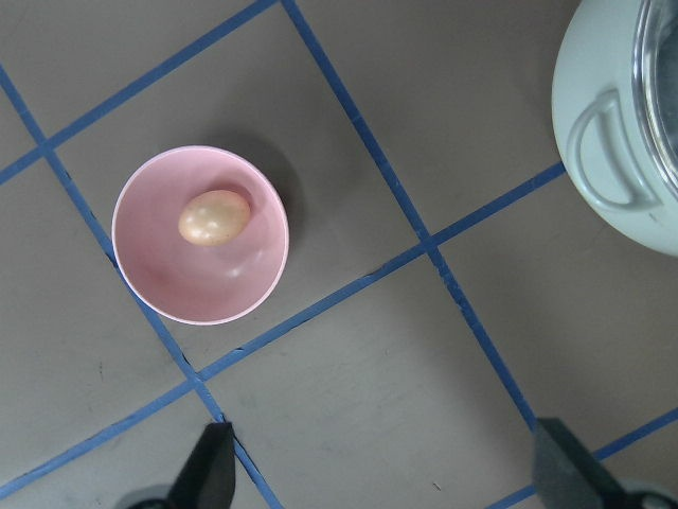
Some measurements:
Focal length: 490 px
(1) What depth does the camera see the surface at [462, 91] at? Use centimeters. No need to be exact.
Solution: Roughly 40 cm.
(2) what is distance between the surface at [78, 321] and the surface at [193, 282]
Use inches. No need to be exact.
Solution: They're about 5 in apart.
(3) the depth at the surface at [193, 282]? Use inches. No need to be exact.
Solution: Its depth is about 16 in.
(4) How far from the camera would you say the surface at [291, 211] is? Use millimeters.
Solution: I'd say 415 mm.
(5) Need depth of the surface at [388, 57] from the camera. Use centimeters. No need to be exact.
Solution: The camera is 40 cm from the surface at [388, 57].
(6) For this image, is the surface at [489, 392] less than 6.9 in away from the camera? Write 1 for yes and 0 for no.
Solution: 0
